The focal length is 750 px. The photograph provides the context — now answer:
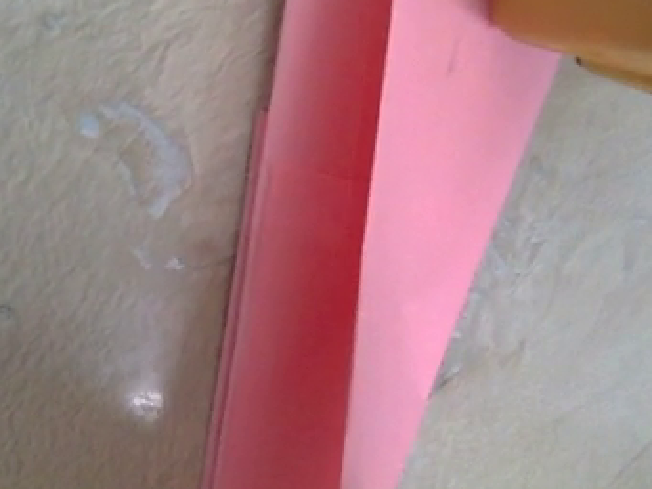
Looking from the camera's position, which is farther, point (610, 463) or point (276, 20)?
point (610, 463)

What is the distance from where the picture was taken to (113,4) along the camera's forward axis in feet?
0.25

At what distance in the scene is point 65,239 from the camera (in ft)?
0.25

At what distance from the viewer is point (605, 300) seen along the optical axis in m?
0.17

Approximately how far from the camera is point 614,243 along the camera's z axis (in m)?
0.17

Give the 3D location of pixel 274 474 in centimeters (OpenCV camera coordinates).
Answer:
(-0.7, 3.1, 9.7)

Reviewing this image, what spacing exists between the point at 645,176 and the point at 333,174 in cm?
10.5

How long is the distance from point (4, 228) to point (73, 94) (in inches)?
0.60

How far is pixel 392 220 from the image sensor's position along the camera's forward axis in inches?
4.27

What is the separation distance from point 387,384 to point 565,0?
0.06 meters

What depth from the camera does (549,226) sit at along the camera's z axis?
14.7 cm

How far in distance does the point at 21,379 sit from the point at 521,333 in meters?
0.10

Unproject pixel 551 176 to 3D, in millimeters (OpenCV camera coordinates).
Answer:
(42, -12, 145)

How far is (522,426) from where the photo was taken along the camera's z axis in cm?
14.9

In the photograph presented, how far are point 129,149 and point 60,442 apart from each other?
0.03 m

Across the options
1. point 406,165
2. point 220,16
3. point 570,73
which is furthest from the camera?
point 570,73

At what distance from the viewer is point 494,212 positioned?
13.0 cm

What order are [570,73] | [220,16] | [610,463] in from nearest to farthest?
[220,16], [570,73], [610,463]

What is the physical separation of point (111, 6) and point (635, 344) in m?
0.15

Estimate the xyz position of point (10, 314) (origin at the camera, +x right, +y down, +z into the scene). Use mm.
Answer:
(-31, 7, 71)

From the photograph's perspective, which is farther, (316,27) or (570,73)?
(570,73)

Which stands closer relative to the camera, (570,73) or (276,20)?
(276,20)

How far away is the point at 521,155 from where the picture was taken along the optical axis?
0.14 metres
